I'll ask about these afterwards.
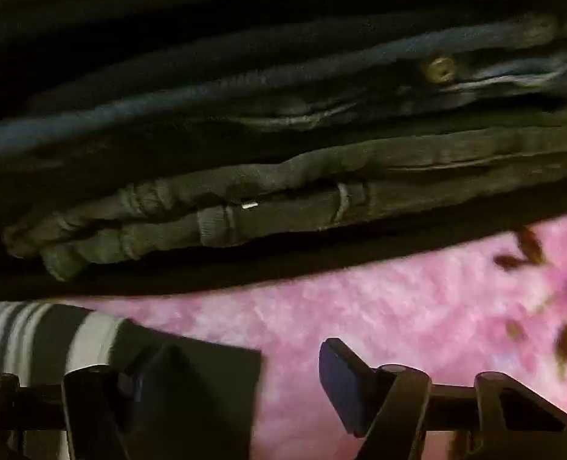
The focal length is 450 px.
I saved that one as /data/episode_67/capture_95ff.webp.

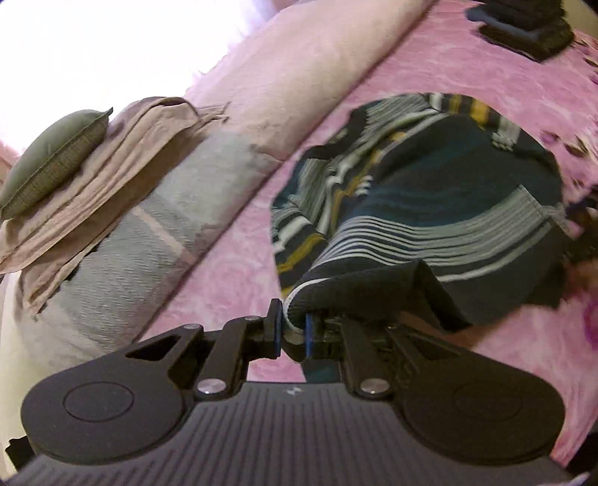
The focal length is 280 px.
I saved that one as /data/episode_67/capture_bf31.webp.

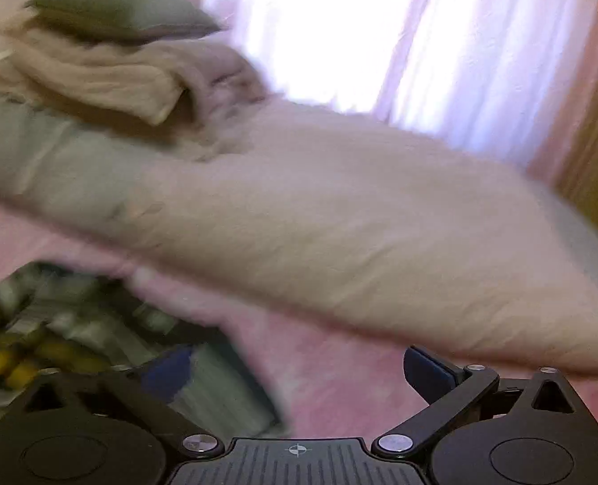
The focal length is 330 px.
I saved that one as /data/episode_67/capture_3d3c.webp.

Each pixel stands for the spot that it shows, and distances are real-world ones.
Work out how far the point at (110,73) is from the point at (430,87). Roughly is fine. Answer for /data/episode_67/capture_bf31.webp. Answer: Roughly 162 centimetres
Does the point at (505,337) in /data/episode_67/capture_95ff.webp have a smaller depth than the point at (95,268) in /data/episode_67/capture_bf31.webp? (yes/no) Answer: Yes
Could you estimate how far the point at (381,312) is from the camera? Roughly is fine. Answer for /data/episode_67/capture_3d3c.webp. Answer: Roughly 41 centimetres
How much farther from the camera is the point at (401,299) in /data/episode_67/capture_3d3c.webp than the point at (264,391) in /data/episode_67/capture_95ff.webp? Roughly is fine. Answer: 22 centimetres
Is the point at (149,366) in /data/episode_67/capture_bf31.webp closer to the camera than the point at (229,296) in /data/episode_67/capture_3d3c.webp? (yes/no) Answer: Yes
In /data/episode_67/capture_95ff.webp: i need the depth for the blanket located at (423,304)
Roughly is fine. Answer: Roughly 21 centimetres
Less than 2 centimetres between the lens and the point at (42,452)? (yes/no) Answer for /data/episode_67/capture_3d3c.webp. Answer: No
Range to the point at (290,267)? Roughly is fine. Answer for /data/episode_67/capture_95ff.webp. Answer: Roughly 21 centimetres
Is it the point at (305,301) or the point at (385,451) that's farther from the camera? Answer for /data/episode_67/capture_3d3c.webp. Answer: The point at (305,301)
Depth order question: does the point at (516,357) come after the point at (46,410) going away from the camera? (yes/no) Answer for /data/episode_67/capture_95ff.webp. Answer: Yes
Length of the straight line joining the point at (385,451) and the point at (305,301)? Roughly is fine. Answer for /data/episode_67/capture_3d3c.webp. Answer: Roughly 36 centimetres
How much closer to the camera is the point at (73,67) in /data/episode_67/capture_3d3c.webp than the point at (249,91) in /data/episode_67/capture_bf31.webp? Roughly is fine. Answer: 16 centimetres
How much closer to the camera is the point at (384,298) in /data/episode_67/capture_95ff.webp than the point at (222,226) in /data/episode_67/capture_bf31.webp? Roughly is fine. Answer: 37 centimetres
